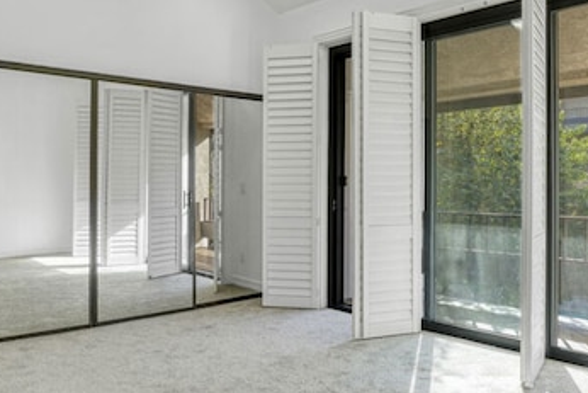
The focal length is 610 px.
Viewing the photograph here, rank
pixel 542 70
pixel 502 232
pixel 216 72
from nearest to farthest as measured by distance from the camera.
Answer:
pixel 542 70 < pixel 502 232 < pixel 216 72

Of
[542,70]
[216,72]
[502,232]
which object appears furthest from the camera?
[216,72]

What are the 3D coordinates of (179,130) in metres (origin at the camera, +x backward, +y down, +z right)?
(-4.75, -0.52, -0.90)

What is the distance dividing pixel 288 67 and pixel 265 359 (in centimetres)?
241

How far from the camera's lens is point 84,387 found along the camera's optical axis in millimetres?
3140

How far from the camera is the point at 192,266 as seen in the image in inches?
192

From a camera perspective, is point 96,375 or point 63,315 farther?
point 63,315

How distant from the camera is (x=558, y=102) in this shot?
347 centimetres

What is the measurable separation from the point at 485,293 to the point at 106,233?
2.66 m

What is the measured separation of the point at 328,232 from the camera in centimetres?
499

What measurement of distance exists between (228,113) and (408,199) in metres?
1.78

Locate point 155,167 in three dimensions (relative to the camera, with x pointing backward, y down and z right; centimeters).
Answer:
(-460, -22, -105)

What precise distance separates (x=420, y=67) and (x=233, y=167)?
1.81 metres

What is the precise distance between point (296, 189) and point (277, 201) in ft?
0.61

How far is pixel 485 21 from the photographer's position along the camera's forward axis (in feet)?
12.8

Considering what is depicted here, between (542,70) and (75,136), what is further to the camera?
(75,136)

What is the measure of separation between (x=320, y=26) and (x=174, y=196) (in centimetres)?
185

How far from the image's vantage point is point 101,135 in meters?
4.35

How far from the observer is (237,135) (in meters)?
5.15

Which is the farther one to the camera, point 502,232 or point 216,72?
point 216,72

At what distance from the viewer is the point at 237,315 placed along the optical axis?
15.3ft

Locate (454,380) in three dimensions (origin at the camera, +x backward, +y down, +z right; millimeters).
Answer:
(-3224, 963, 846)

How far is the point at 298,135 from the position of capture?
4.90 meters
